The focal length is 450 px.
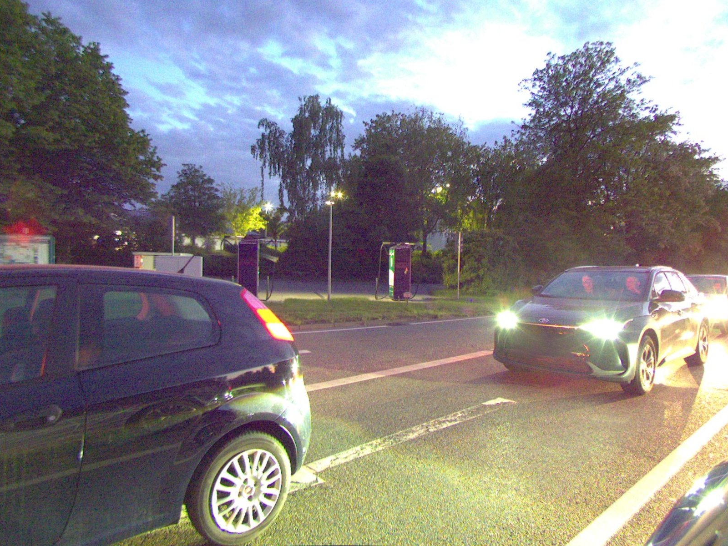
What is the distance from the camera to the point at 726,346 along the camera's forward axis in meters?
9.43

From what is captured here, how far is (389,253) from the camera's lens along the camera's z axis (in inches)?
763

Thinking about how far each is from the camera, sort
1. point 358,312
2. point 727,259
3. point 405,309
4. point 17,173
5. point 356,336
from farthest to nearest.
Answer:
point 727,259
point 17,173
point 405,309
point 358,312
point 356,336

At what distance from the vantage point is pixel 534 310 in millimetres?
6219

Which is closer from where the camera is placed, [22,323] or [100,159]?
[22,323]

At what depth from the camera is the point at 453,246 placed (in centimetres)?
2453

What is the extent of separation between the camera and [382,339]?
31.5ft

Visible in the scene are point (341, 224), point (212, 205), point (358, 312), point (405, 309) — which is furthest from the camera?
point (212, 205)

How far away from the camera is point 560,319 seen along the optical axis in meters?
5.87

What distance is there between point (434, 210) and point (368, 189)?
8094 millimetres

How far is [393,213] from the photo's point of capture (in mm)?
37045

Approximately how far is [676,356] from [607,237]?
2607 centimetres

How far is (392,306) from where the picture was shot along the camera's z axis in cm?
1617

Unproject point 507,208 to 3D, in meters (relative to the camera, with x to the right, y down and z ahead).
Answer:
(17.11, -7.41, 55.13)

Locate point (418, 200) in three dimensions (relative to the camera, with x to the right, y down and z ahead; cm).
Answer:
(437, -561, 3665)

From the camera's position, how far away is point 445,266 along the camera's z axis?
23.8 metres

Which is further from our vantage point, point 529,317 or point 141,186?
point 141,186

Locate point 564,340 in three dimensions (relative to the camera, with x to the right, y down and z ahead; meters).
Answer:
(2.48, 0.80, 5.76)

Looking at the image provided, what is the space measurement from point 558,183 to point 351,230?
15.5 meters

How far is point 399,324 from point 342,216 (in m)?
28.2

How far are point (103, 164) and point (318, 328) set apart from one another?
567 inches

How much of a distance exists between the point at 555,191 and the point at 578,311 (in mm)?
30965

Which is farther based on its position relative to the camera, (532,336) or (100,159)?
(100,159)
